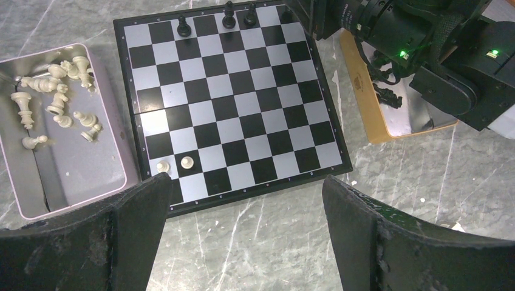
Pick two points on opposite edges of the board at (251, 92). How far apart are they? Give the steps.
True size ≈ 28.0 cm
Endpoints: (132, 121), (324, 75)
Size in pixels = √((324 - 132)² + (121 - 75)²) = 197 px
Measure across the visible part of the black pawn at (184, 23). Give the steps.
True size ≈ 2.8 cm
Endpoints: (184, 16), (184, 36)
Size in pixels = 36 - 16 = 20 px
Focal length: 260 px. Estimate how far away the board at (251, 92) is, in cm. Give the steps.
Depth = focal length · true size / size in pixels = 260 · 28.0 / 197 = 37.0 cm
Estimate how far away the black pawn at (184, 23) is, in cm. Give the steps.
Depth = focal length · true size / size in pixels = 260 · 2.8 / 20 = 36.4 cm
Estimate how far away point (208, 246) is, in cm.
34.7
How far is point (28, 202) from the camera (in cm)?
29.9
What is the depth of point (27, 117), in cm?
33.2
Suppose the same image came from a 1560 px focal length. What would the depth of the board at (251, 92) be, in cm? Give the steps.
Depth = focal length · true size / size in pixels = 1560 · 28.0 / 197 = 221.7 cm
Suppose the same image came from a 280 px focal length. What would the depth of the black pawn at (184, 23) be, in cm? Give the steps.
Depth = focal length · true size / size in pixels = 280 · 2.8 / 20 = 39.2 cm
